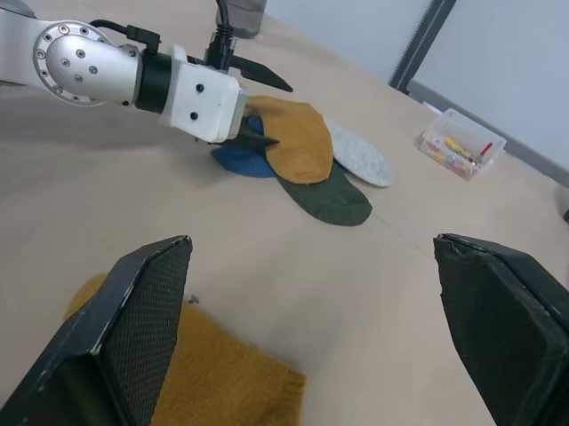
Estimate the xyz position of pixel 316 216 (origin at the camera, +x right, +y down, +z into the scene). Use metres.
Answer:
(0.036, 0.005, 0.335)

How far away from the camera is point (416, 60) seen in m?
0.774

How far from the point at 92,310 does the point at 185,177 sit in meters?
0.267

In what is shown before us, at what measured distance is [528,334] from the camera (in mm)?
60

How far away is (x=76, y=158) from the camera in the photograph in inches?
11.57

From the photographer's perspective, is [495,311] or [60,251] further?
[60,251]

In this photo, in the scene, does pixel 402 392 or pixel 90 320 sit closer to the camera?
pixel 90 320

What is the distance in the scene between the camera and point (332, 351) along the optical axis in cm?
23.7

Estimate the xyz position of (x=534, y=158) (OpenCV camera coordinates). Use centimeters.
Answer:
(50.5, -10.6, 68.0)

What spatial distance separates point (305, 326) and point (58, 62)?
25.2 centimetres

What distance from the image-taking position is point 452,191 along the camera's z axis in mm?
450

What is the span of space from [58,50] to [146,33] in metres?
0.064

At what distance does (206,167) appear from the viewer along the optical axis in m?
0.338

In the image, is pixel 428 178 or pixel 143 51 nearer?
pixel 143 51

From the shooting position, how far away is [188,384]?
0.192 metres

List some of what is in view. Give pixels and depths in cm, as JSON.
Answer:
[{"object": "dark green sock", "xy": [329, 197], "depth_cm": 35.2}]

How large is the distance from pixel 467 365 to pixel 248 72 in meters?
0.308

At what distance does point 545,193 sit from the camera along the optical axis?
532 millimetres
